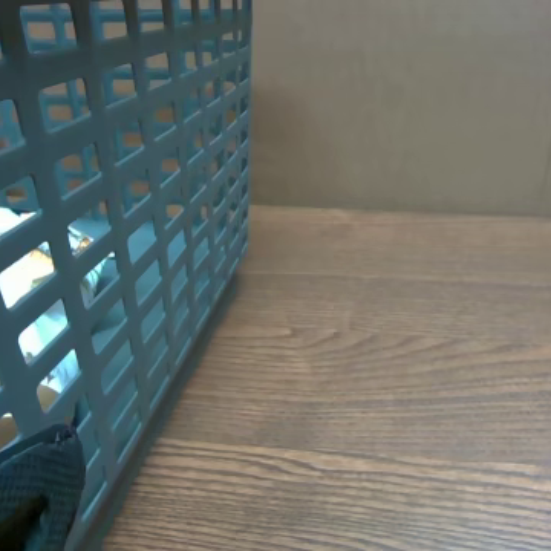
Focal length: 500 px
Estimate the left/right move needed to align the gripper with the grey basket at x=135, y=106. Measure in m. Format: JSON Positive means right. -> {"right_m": -0.080}
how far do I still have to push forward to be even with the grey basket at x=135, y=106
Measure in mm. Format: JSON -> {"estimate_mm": 136}
